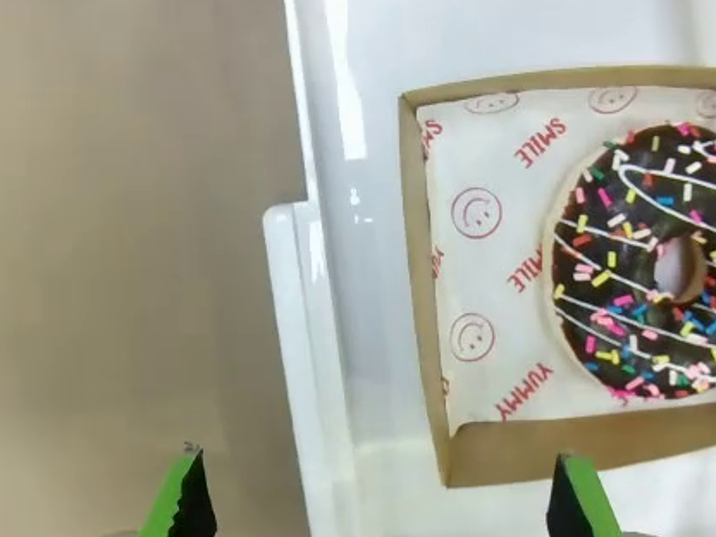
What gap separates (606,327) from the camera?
18.6cm

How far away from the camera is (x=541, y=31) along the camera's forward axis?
20.6cm

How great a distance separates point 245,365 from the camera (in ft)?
0.782

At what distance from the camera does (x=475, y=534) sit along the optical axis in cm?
23.8

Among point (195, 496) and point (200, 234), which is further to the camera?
point (200, 234)

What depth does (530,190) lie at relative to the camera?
8.49 inches

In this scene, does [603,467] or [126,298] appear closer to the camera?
[603,467]

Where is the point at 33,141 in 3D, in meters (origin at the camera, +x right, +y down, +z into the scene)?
(-0.131, -0.052, 0.226)

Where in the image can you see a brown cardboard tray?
(572, 443)

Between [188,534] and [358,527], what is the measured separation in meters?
0.115

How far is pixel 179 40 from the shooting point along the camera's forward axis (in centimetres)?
21.9

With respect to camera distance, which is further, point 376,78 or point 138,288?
point 138,288

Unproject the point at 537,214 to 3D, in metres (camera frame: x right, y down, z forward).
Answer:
(0.064, -0.020, 0.217)

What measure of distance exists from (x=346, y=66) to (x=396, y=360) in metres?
0.106

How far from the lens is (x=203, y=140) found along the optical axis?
0.225m

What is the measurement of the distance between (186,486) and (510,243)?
14.0cm

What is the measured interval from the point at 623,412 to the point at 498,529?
71 mm

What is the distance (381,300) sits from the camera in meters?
0.222
